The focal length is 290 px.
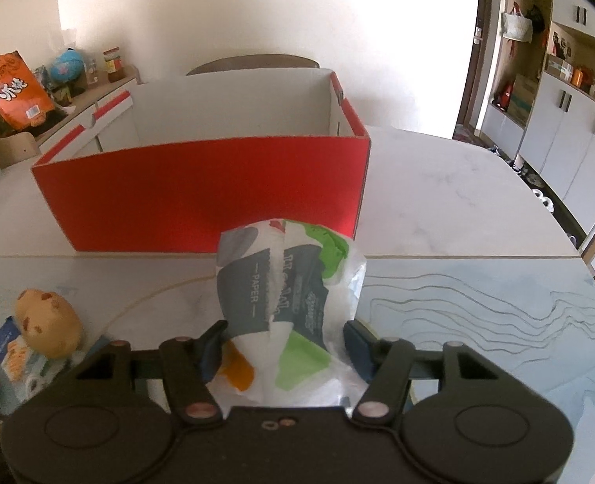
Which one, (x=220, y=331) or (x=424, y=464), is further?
(x=220, y=331)

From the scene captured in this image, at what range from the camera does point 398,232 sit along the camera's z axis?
26.6 cm

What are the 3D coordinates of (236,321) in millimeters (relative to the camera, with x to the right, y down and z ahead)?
(-24, 32, 113)

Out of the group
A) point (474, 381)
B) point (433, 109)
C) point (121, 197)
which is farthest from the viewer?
point (433, 109)

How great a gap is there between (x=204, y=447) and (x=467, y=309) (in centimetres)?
22.6

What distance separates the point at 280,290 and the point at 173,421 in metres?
0.073

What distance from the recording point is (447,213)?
291 mm

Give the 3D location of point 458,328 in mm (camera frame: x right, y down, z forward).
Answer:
(124, 64, 193)

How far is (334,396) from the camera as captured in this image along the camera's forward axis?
9.7 centimetres

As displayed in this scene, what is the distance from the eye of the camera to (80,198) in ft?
0.627

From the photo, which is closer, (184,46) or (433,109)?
(184,46)

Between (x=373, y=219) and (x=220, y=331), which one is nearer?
(x=220, y=331)

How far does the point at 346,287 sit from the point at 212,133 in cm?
32.3

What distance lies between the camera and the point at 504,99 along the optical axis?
73.43 inches

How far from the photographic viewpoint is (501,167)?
1.270 ft

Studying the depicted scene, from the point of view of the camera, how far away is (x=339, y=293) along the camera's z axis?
0.406 ft

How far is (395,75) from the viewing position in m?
0.919

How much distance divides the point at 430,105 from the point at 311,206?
3.555 feet

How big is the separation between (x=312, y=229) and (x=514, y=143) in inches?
104.87

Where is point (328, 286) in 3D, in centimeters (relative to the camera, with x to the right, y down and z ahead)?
(1.3, 1.9, 12.3)

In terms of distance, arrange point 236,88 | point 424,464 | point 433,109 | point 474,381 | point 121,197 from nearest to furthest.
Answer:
point 424,464 < point 474,381 < point 121,197 < point 236,88 < point 433,109

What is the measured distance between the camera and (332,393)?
0.098 metres

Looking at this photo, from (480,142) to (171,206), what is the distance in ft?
9.605
